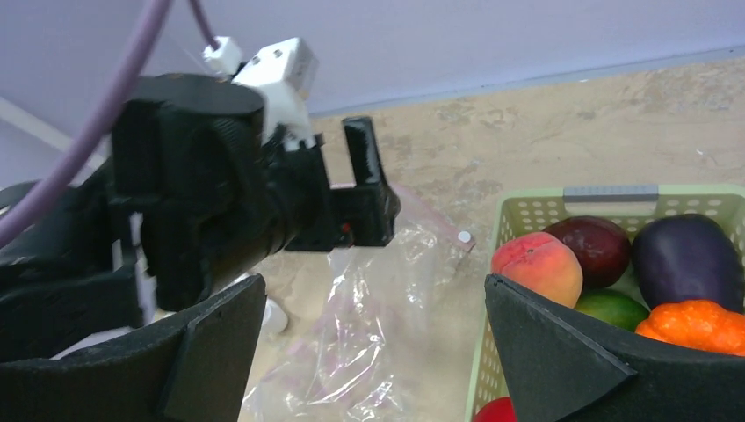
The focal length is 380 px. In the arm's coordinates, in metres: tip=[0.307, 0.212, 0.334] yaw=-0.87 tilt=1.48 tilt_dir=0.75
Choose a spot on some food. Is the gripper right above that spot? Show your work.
Food: at (596, 239)
Spot straight below the gripper: (521, 417)
Offset right in the picture ≈ 0.112 m
Offset up in the picture ≈ 0.132 m
Picture right, in the arm's axes = (cos(yaw), sin(yaw)) = (cos(-0.87), sin(-0.87)) = (0.645, -0.764)
Picture up, in the arm's axes = (-sin(yaw), cos(yaw)) = (0.764, 0.645)
Move = offset right · picture right + offset up · picture up = 0.112 · (0.645, -0.764) + 0.132 · (0.764, 0.645) = (0.173, 0.000) m
New position = tip + move = (0.307, 0.212) + (0.173, 0.000) = (0.480, 0.212) m
Length of the move = √(0.173² + 0.000²) = 0.173 m
Lined up (within 0.02 m)? 0.173 ≥ 0.02, so no
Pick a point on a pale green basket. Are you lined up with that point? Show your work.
Pale green basket: at (531, 208)
Spot straight below the gripper: (521, 417)
Offset right in the picture ≈ 0.066 m
Offset up in the picture ≈ 0.189 m
Picture right, in the arm's axes = (cos(yaw), sin(yaw)) = (cos(-0.87), sin(-0.87)) = (0.645, -0.764)
Picture up, in the arm's axes = (-sin(yaw), cos(yaw)) = (0.764, 0.645)
Move = offset right · picture right + offset up · picture up = 0.066 · (0.645, -0.764) + 0.189 · (0.764, 0.645) = (0.187, 0.071) m
New position = tip + move = (0.307, 0.212) + (0.187, 0.071) = (0.494, 0.283) m
Length of the move = √(0.187² + 0.071²) = 0.200 m
Lined up (within 0.02 m)? 0.200 ≥ 0.02, so no
